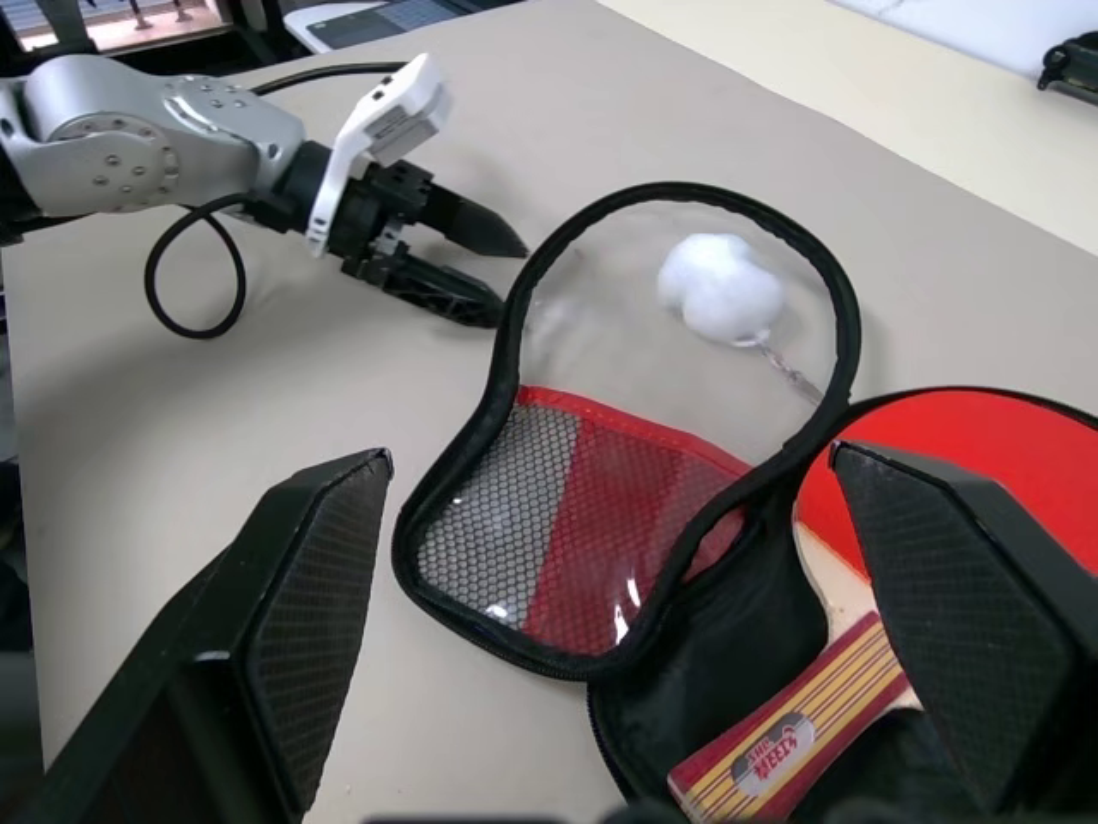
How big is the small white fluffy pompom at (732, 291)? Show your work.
Actual span ~ 6.7 cm
Edge pixels: (668, 258), (776, 315)
Span in the image = sqrt((776 - 668)**2 + (315 - 258)**2) = 122 px
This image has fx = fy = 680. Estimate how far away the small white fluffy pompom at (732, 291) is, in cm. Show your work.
Depth = focal length * actual span / span in the image = 680 * 6.7 / 122 = 37.3 cm
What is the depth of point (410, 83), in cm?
34.2
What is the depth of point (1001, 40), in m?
0.618
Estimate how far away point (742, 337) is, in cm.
36.7
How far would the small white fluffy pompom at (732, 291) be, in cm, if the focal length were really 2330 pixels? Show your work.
Depth = focal length * actual span / span in the image = 2330 * 6.7 / 122 = 128.0 cm
